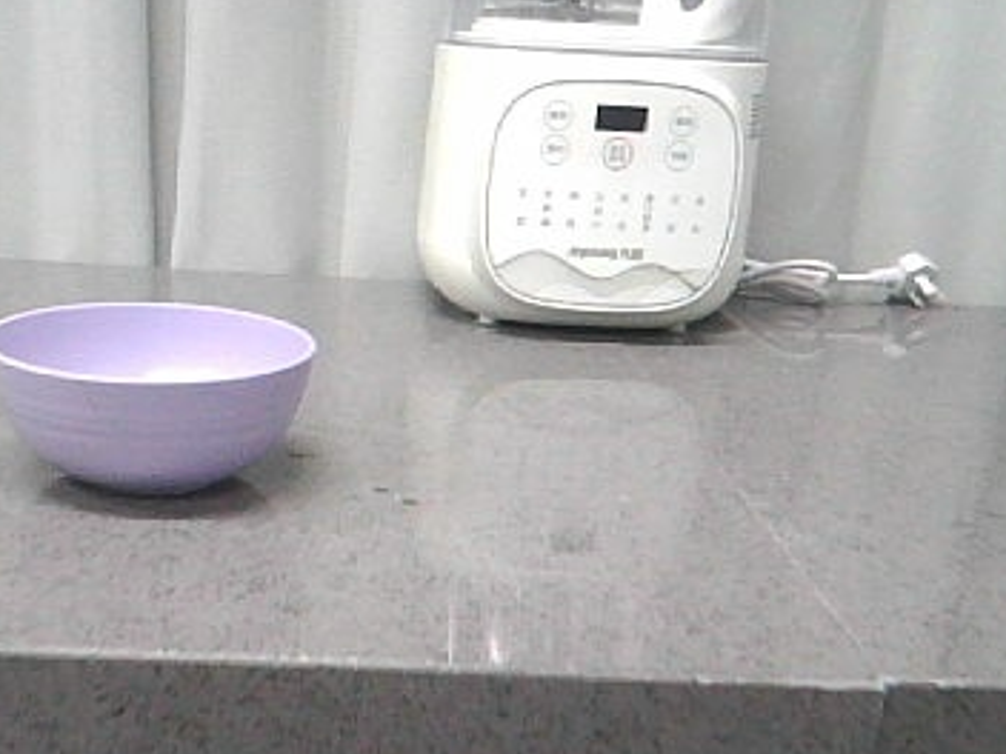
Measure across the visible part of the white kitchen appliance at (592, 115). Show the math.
Real span: about 19.6 cm
Endpoints: (431, 106), (759, 126)
Span in the image = sqrt((759 - 431)^2 + (126 - 106)^2) = 329 px
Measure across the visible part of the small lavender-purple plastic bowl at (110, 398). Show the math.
Real span: about 11.2 cm
Endpoints: (4, 398), (298, 398)
Span in the image = 298 - 4 = 294 px
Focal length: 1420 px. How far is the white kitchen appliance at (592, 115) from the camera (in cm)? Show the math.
Distance from the camera = focal length * real span / span in the image = 1420 * 19.6 / 329 = 84.6 cm
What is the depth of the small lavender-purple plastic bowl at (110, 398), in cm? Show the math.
Distance from the camera = focal length * real span / span in the image = 1420 * 11.2 / 294 = 54.1 cm
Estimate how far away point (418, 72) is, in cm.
98.1
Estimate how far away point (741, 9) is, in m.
0.838
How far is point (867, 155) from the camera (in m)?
1.029
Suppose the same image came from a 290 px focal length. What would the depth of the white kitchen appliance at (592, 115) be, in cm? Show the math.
Distance from the camera = focal length * real span / span in the image = 290 * 19.6 / 329 = 17.3 cm
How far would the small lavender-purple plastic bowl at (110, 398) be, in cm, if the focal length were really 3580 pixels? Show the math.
Distance from the camera = focal length * real span / span in the image = 3580 * 11.2 / 294 = 136.4 cm
